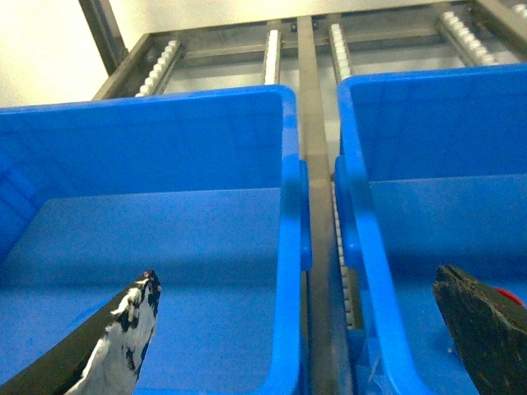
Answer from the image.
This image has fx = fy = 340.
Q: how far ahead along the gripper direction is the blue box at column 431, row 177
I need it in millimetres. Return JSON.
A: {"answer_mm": 341}
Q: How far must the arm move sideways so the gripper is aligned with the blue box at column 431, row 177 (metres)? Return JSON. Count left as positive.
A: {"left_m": -0.213}
